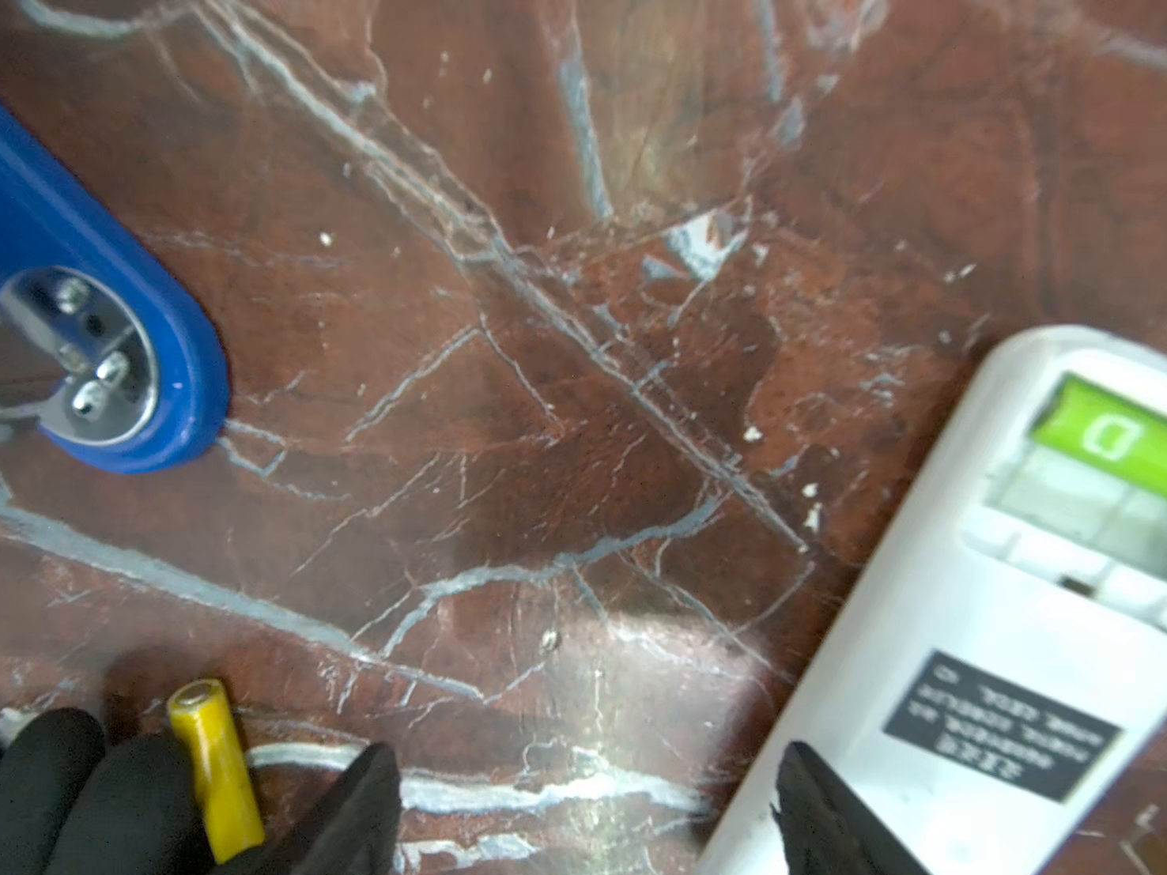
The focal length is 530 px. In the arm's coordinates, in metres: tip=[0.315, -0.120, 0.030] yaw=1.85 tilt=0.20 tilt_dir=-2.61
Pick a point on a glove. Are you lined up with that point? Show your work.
Glove: at (39, 820)
Going straight down, the gripper lands at: (588, 686)
Error right in the image: about -0.108 m
Error up in the image: about -0.016 m
Image right, in the arm's axes = (cos(yaw), sin(yaw)) = (cos(1.85), sin(1.85)) = (-0.276, 0.961)
Image up, in the arm's axes = (-sin(yaw), cos(yaw)) = (-0.961, -0.276)
Move = error right * image right + error up * image up = -0.108 * (-0.276, 0.961) + (-0.016) * (-0.961, -0.276) = (0.045, -0.099) m
Target = tip + move = (0.315, -0.120) + (0.045, -0.099) = (0.360, -0.219) m
Distance to move = sqrt(0.045^2 + (-0.099)^2) = 0.109 m
Lined up (within 0.02 m)? 0.109 >= 0.02, so no
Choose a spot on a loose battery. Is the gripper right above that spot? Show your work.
Loose battery: at (213, 772)
Going straight down, the gripper lands at: (588, 686)
Error right in the image: about -0.082 m
Error up in the image: about -0.016 m
Image right, in the arm's axes = (cos(yaw), sin(yaw)) = (cos(1.85), sin(1.85)) = (-0.276, 0.961)
Image up, in the arm's axes = (-sin(yaw), cos(yaw)) = (-0.961, -0.276)
Move = error right * image right + error up * image up = -0.082 * (-0.276, 0.961) + (-0.016) * (-0.961, -0.276) = (0.038, -0.074) m
Target = tip + move = (0.315, -0.120) + (0.038, -0.074) = (0.353, -0.194) m
Distance to move = sqrt(0.038^2 + (-0.074)^2) = 0.083 m
Lined up (within 0.02 m)? 0.083 >= 0.02, so no
